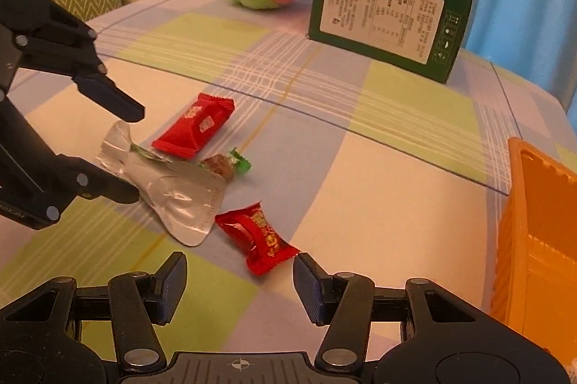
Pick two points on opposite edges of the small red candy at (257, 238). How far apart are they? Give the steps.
Physical size ≈ 4.2 cm
Endpoints: (237, 210), (277, 265)
Size in the image = √((277 − 237)² + (265 − 210)²) = 68 px
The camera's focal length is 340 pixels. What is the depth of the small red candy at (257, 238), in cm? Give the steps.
Distance from the camera = focal length × physical size / size in the image = 340 × 4.2 / 68 = 21.0 cm
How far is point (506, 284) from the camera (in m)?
0.15
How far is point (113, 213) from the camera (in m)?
0.23
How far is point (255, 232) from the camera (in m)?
0.20
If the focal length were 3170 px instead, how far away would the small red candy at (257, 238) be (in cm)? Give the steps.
Distance from the camera = focal length × physical size / size in the image = 3170 × 4.2 / 68 = 195.8 cm
